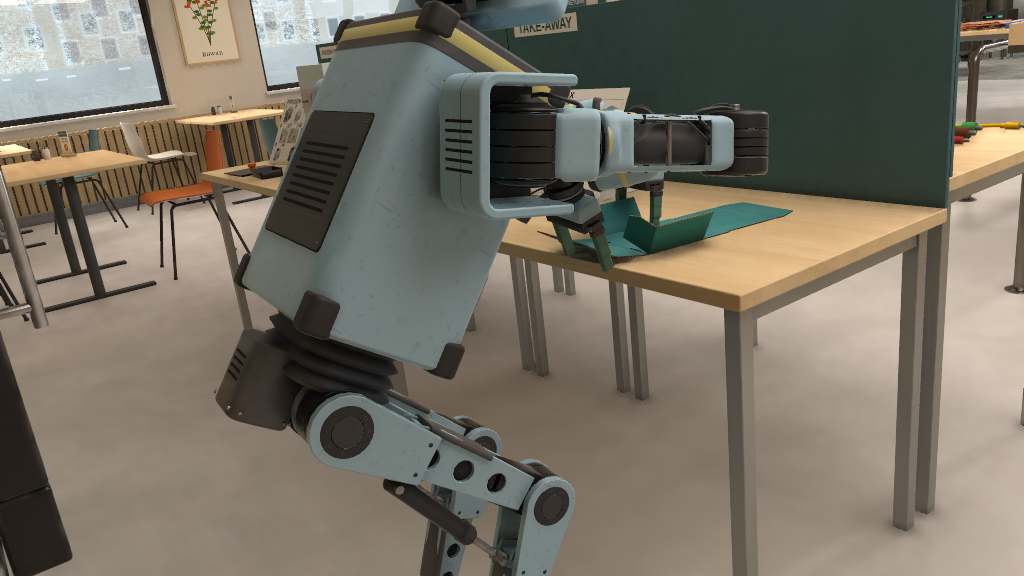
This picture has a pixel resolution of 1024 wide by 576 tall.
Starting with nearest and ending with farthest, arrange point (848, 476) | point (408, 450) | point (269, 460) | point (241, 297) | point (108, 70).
point (408, 450) → point (848, 476) → point (269, 460) → point (241, 297) → point (108, 70)

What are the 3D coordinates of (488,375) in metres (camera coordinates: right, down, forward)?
(-0.085, 0.318, 2.912)

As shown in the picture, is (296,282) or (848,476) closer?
(296,282)

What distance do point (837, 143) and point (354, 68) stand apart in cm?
110.2

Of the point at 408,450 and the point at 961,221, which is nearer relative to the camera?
the point at 408,450

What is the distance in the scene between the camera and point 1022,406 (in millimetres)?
2174

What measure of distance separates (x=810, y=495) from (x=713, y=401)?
56.8 cm

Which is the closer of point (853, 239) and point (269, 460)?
point (853, 239)

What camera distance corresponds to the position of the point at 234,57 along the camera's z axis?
801.5 centimetres

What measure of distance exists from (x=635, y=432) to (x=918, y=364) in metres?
0.889

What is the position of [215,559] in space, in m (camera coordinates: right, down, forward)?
(-0.743, 0.681, 2.010)

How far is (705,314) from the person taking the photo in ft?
10.679

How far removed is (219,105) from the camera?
316.29 inches

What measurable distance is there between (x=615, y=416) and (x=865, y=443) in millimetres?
714

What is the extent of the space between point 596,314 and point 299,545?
5.655ft

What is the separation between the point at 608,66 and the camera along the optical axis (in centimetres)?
224.1

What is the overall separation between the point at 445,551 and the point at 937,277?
1.162 metres

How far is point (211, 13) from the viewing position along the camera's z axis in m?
7.813

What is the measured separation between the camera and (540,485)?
4.229 ft

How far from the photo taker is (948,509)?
1874 millimetres

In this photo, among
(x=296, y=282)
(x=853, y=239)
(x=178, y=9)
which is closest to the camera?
(x=296, y=282)

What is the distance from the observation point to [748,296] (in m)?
1.266

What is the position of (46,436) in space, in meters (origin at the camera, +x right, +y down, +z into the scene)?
(-1.645, 0.525, 2.834)
